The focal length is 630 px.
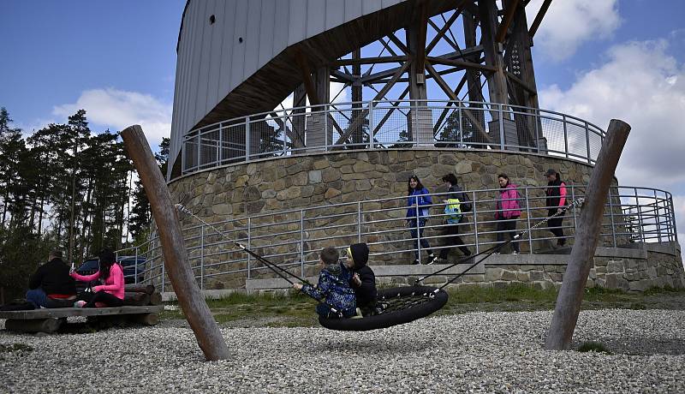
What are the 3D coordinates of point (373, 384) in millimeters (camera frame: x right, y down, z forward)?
(250, 1497, 5055)

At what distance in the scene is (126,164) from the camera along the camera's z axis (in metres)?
40.2

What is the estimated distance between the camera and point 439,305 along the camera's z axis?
256 inches

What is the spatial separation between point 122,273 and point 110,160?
3201 cm

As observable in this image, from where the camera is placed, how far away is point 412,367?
5.63m

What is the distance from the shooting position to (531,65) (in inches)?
815

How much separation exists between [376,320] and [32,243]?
26.7 metres

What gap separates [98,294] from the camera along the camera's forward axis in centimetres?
955

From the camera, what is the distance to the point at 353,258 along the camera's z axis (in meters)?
6.75

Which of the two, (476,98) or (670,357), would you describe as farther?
(476,98)

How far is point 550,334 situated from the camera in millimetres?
6648

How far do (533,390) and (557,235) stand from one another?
9005 mm

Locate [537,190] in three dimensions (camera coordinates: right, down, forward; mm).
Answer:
(4677, -154, 15172)

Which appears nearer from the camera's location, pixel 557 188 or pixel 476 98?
pixel 557 188

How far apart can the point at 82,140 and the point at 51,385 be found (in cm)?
3730

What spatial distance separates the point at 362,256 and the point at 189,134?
15.1 meters

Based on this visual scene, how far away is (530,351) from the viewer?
633 centimetres

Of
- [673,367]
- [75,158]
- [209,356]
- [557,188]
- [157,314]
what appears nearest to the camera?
[673,367]

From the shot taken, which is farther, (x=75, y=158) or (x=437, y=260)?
(x=75, y=158)

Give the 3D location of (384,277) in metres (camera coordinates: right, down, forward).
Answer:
(0.76, 1.48, 11.53)

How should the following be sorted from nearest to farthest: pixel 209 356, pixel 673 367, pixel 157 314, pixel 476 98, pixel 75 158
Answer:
pixel 673 367
pixel 209 356
pixel 157 314
pixel 476 98
pixel 75 158

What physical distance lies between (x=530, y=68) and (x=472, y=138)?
6682mm

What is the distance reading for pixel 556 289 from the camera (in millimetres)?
11602
